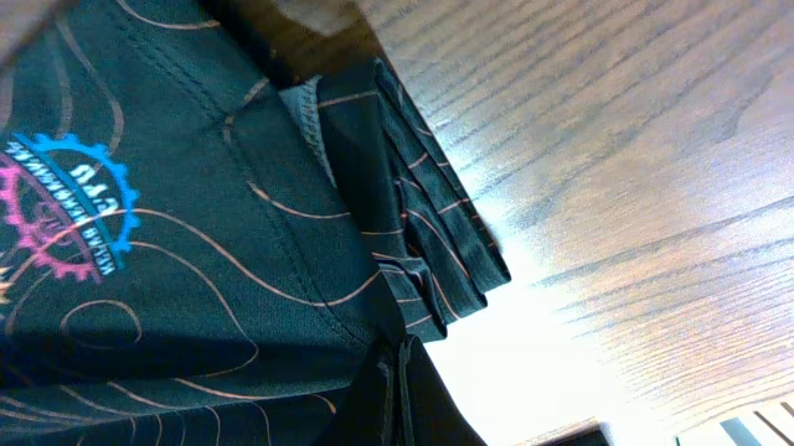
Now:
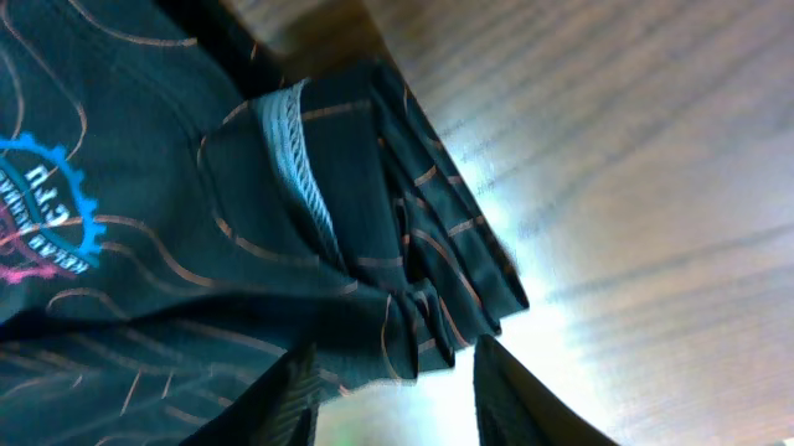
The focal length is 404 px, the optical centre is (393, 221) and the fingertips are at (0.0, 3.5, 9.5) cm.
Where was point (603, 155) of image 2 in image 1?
[589, 156]
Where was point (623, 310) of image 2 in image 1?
[607, 291]
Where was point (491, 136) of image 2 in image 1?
[499, 141]
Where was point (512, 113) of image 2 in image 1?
[517, 122]
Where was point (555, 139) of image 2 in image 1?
[550, 143]
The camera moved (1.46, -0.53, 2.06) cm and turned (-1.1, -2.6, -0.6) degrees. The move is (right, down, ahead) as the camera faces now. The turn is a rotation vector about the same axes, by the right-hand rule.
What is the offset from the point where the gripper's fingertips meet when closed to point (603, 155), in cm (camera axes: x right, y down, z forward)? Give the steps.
Match in image 1: (589, 156)
Lens distortion: small
Corrected for the turn = (589, 156) rotated by (1.1, 2.6, 0.6) degrees = (614, 149)
Shift in x = 614 - 603 = 11 px
Pixels from centre = 614 - 393 = 221 px
Depth = (focal length * move right - pixels from centre * move ahead) / shift = (404 * 1.46 - 221 * 2.06) / 11 = (589.84 - 455.26) / 11 = 134.58 / 11 = 12.2 cm
Right of the camera = (x - centre x) * depth / focal length = (603 - 393) * 12.2 / 404 = 6.3 cm
Down from the camera = (y - centre y) * depth / focal length = (155 - 221) * 12.2 / 404 = -2.0 cm
Offset = (right, down, depth) - fingertips = (6.3, -2.0, 12.2) - (0.0, 3.5, 9.5) = (6.3, -5.5, 2.7) cm
Would closing now pinch that exact spot? no
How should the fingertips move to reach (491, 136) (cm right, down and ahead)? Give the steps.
Match in image 1: (499, 141)
Lens distortion: small
Corrected for the turn = (499, 141) rotated by (1.1, 2.6, 0.6) degrees = (520, 133)
Shift in x = 520 - 491 = 29 px
Pixels from centre = 520 - 393 = 127 px
Depth = (focal length * move right - pixels from centre * move ahead) / shift = (404 * 1.46 - 127 * 2.06) / 29 = (589.84 - 261.62) / 29 = 328.22 / 29 = 11.3 cm
Right of the camera = (x - centre x) * depth / focal length = (491 - 393) * 11.3 / 404 = 2.7 cm
Down from the camera = (y - centre y) * depth / focal length = (136 - 221) * 11.3 / 404 = -2.4 cm
Offset = (right, down, depth) - fingertips = (2.7, -2.4, 11.3) - (0.0, 3.5, 9.5) = (2.7, -5.9, 1.8) cm
Would closing now pinch that exact spot? no
